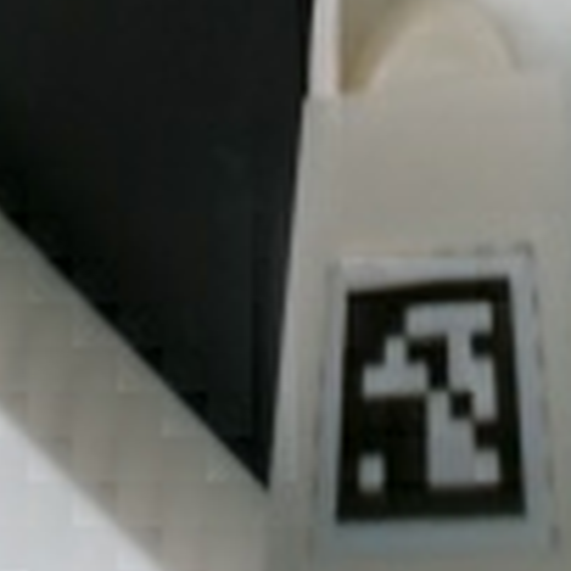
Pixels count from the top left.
which farther point x=517, y=86 vs point x=81, y=377 = Point x=81, y=377
camera range to point x=489, y=344 = 10.0 centimeters
viewer distance to point x=232, y=288 = 17.8 centimeters
point x=237, y=495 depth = 18.0 centimeters
est. distance point x=517, y=86 to point x=81, y=377 = 8.9 centimeters
depth to point x=237, y=428 = 18.6 centimeters
point x=237, y=120 depth (from camera) = 16.8 centimeters
